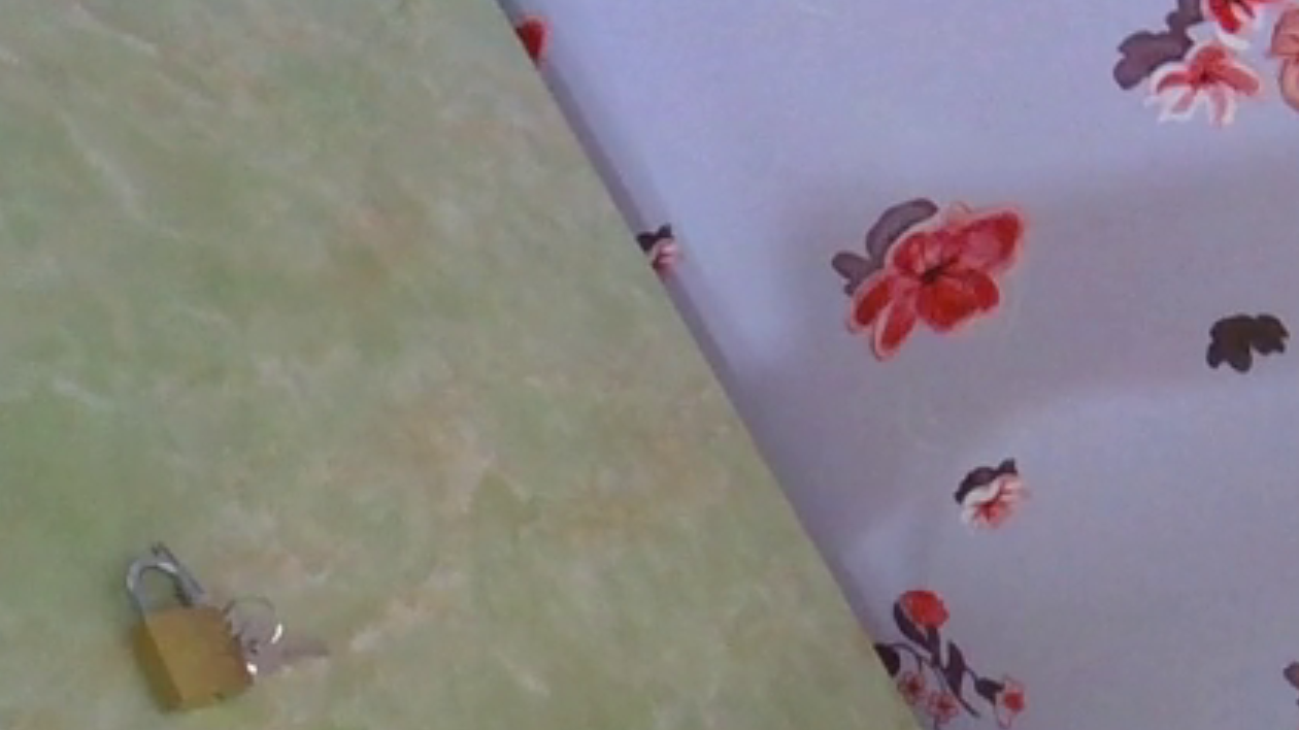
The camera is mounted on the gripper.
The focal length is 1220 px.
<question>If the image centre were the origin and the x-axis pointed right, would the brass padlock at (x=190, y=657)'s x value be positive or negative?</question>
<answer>negative</answer>
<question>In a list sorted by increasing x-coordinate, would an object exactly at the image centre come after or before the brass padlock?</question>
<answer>after</answer>
